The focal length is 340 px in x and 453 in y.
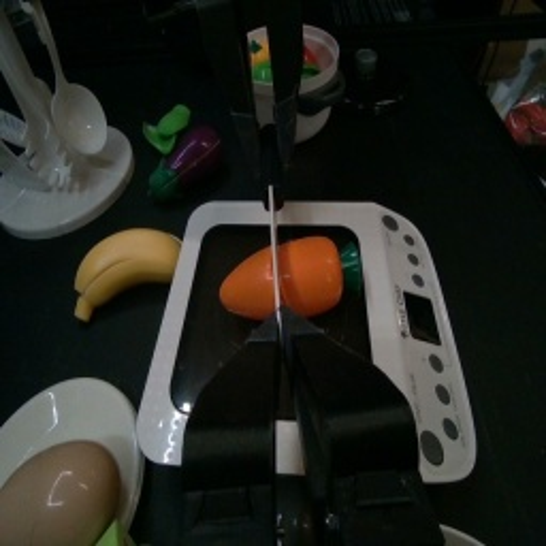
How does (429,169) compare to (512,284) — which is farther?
(429,169)

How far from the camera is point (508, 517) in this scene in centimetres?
19.8

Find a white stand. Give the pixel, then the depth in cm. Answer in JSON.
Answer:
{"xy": [54, 161], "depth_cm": 33.6}

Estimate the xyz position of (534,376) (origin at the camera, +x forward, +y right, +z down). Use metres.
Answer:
(0.245, 0.192, 0.056)

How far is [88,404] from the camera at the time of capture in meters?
0.222

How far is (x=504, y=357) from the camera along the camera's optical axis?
0.253 m

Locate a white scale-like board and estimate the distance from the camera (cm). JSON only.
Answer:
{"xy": [406, 299], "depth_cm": 24.2}

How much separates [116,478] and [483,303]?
0.950 ft

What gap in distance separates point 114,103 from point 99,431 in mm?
410

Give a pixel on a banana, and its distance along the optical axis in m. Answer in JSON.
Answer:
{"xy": [124, 263], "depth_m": 0.272}

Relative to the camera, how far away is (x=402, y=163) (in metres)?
0.391

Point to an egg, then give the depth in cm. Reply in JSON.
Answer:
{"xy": [54, 474], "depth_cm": 16.8}

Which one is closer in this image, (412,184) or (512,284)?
(512,284)

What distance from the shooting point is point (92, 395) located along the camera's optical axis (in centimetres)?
22.5

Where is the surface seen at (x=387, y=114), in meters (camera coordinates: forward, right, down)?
(0.453, 0.154, -0.165)

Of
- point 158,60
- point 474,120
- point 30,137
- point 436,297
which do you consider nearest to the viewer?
point 436,297

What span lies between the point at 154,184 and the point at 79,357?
149mm

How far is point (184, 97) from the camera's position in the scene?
1.622 feet

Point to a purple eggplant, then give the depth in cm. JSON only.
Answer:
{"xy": [190, 150], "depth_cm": 35.7}

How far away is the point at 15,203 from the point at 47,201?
35 millimetres

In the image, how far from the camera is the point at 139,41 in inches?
23.04

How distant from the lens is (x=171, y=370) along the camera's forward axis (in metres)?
0.207

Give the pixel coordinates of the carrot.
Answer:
[284,278]
